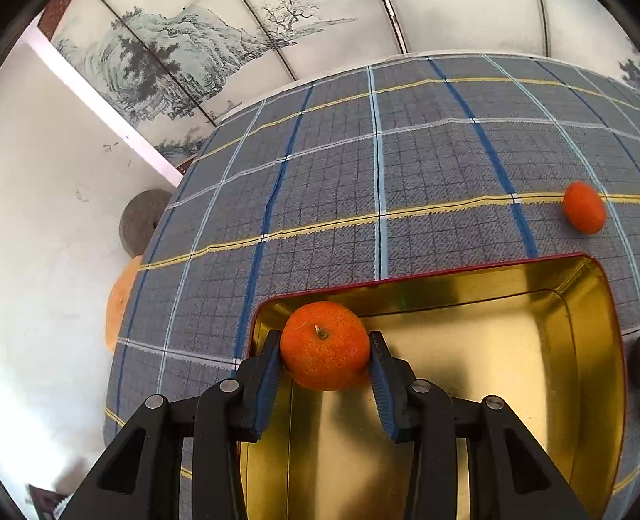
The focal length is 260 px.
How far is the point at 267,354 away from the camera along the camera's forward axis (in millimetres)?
92

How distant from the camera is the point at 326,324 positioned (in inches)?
3.81

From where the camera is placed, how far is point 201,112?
3.339ft

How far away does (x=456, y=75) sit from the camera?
24.0 centimetres

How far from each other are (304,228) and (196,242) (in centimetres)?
14.2

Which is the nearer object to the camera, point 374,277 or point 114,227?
point 374,277

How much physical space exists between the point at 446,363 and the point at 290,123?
13.10 inches

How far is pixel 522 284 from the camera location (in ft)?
0.32

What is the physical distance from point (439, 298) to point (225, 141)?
0.41 m

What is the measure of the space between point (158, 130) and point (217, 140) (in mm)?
1132

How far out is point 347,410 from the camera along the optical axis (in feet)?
0.41

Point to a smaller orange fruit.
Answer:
(583, 207)

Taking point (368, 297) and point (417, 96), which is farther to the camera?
point (417, 96)

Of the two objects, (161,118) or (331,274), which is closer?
(331,274)

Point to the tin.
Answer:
(587, 363)

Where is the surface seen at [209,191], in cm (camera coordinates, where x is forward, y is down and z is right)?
(31.4, -9.3, -14.9)

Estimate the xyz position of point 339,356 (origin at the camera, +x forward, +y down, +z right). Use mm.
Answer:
(91, 36, 7)

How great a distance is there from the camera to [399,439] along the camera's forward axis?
5.8 cm

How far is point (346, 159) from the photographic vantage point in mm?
226
